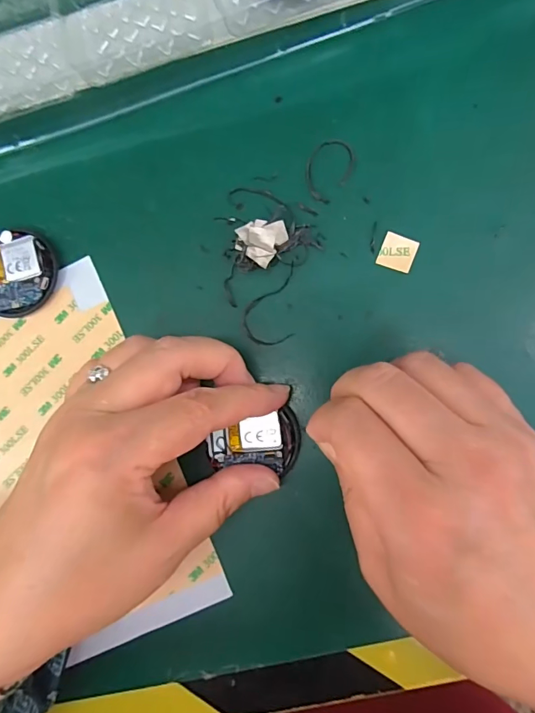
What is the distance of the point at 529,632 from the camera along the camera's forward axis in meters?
0.129

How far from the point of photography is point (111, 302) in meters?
0.211

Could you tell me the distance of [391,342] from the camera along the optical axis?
0.633 feet

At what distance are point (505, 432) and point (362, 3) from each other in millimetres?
205

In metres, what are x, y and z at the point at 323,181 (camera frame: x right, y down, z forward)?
(0.026, -0.082, 0.199)

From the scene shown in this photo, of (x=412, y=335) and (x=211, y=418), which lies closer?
(x=211, y=418)

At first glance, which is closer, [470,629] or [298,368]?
[470,629]

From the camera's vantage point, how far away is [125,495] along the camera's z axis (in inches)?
5.70

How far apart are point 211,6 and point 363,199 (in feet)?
0.396

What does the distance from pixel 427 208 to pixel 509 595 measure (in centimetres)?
15.4

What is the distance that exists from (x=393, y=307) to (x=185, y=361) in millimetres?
95

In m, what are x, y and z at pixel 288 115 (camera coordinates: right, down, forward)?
(0.010, -0.115, 0.204)

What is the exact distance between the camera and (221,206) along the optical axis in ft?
0.676

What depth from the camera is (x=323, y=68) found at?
0.667 feet

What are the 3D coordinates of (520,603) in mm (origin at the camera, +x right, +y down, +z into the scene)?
(76, 74, 127)

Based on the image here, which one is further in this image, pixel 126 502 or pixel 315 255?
pixel 315 255

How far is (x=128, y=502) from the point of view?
147 millimetres

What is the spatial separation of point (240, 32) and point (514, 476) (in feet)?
0.729

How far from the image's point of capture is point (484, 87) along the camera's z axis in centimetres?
19.3

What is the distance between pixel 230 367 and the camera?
17.9 cm

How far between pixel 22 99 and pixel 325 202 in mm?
161
